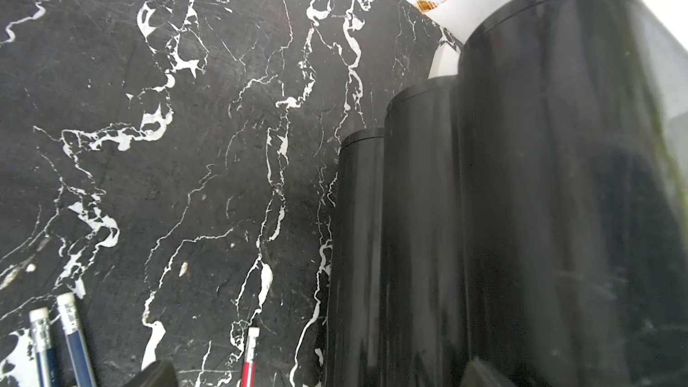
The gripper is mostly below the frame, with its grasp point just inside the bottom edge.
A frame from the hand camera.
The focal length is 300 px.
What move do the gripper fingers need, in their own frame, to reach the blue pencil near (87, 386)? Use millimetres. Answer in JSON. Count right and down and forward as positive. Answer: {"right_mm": -119, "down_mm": 59, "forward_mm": 37}
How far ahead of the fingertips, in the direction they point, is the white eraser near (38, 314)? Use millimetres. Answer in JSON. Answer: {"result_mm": 51}
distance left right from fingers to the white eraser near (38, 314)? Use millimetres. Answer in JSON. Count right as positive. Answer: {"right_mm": -142}
